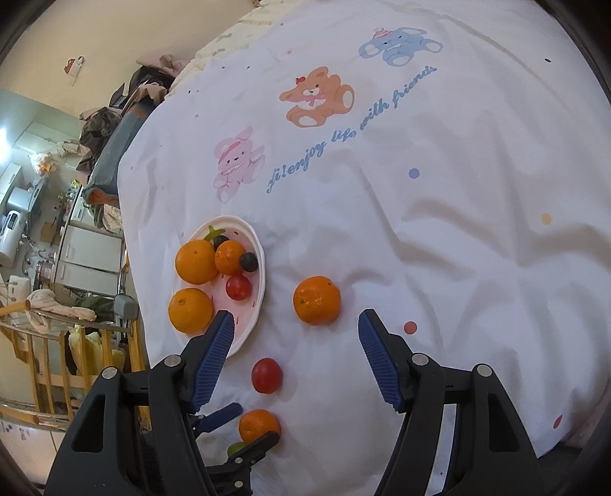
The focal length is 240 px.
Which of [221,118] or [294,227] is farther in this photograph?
[221,118]

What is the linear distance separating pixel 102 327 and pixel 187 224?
1.362 meters

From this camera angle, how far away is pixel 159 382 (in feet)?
0.203

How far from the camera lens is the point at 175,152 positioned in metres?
0.491

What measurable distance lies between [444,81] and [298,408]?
0.374 meters

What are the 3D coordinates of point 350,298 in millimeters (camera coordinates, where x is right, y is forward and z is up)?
(47, 202, -39)

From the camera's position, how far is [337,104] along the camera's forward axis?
10.16 inches

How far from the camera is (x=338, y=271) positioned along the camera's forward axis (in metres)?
0.214

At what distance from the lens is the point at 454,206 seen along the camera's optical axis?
0.522 ft

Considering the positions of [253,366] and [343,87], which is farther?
[343,87]

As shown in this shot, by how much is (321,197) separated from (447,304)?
16.1 centimetres

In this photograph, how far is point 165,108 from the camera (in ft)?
1.944

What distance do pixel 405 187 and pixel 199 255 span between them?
0.253 meters

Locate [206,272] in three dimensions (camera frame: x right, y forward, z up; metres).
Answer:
(-0.119, 0.292, -0.024)

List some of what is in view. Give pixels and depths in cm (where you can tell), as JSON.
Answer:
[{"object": "wooden rail", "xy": [46, 343]}, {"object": "white printed cloth", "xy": [420, 191], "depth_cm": 18.0}]

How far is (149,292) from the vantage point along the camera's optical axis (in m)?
0.379

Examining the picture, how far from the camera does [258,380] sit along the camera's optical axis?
212 mm
